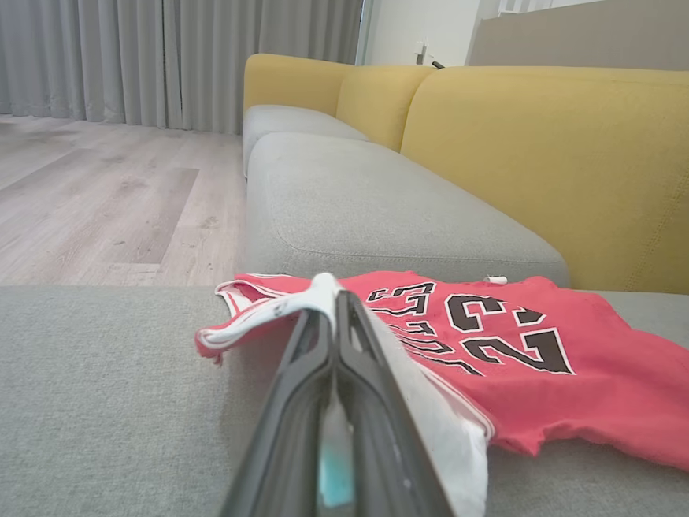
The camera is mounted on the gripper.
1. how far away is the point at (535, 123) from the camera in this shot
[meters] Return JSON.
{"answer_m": 0.90}
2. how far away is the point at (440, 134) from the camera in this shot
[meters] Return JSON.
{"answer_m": 1.31}
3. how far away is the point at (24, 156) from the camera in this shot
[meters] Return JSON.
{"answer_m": 1.91}
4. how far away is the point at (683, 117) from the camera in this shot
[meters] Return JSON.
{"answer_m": 0.61}
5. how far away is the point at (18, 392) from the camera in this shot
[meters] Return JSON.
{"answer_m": 0.21}
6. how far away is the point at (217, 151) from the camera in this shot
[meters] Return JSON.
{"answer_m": 2.61}
